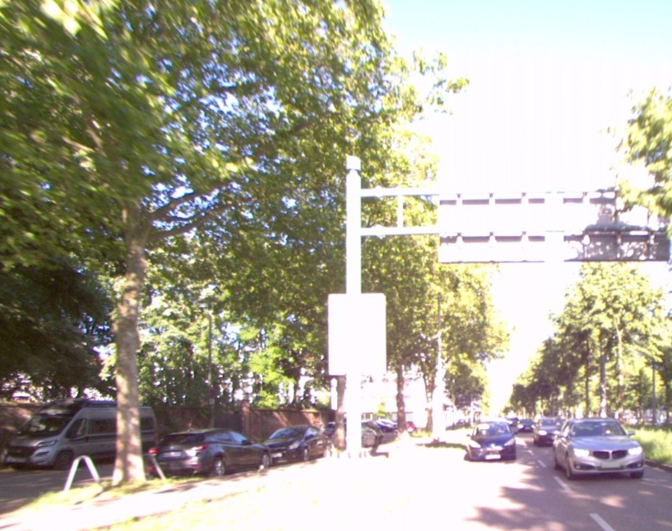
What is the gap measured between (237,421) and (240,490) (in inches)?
1156

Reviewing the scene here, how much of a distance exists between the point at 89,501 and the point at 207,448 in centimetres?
380

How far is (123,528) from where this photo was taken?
7603 mm

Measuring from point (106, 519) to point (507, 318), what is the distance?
165 feet

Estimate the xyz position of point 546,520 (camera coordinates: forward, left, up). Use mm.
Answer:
(7914, -3199, -3856)

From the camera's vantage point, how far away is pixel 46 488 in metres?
16.9

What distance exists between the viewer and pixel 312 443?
72.3 ft

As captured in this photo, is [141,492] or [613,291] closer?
[141,492]

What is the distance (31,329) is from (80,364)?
3.01m

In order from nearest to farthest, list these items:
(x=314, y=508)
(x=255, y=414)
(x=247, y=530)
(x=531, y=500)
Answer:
(x=247, y=530), (x=314, y=508), (x=531, y=500), (x=255, y=414)

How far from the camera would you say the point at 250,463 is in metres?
17.9

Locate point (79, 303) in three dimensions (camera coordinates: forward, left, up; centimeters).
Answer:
(3331, 1195, -236)

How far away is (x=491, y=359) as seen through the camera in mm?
50758

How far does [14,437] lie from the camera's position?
24517 mm

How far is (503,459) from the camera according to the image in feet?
65.8

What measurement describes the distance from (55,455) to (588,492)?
20.1 m

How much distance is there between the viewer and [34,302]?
35.8 meters

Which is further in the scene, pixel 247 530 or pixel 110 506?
pixel 110 506

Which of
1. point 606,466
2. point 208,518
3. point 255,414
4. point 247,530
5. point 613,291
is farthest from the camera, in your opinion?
point 255,414

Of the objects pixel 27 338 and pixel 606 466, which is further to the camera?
pixel 27 338

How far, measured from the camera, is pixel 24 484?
18.2 metres

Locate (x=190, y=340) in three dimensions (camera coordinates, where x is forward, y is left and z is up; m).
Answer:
(57.99, 12.39, -7.28)

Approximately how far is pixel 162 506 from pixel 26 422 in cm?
1674
